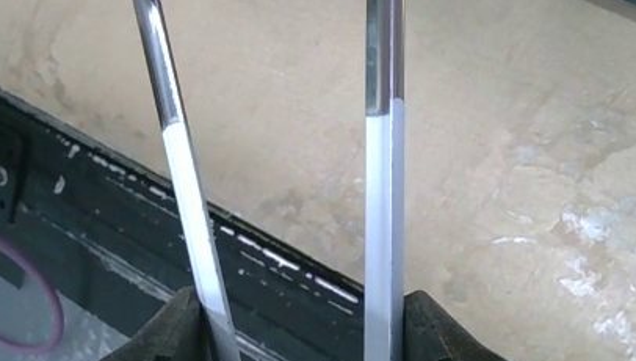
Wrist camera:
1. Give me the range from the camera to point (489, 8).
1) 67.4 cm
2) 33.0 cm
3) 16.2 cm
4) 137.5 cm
2) 33.0 cm
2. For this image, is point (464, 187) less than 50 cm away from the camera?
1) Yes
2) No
1) Yes
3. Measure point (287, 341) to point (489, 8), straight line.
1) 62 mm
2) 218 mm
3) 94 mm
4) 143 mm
2) 218 mm
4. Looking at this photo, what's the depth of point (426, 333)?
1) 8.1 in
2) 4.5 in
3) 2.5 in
2) 4.5 in
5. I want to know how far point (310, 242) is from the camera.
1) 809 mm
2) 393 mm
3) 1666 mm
2) 393 mm
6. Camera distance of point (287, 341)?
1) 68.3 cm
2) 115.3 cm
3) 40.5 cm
3) 40.5 cm
